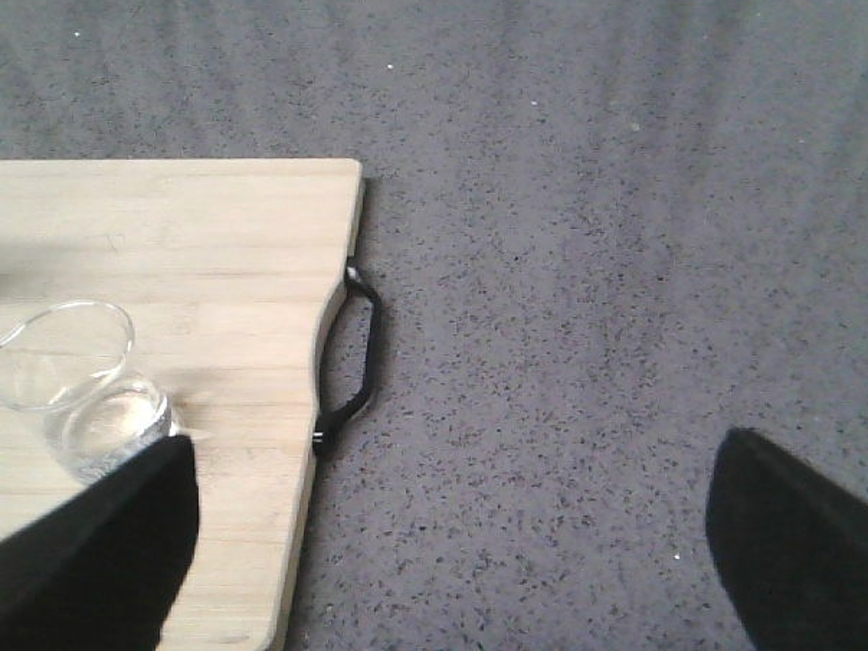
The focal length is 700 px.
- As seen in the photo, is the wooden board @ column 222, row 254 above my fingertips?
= yes
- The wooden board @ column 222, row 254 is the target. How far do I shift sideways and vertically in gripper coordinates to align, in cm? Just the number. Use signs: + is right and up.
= [-12.7, -4.4]
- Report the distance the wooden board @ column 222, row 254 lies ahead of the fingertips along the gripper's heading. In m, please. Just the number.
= 0.263
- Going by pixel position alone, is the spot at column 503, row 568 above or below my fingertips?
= below
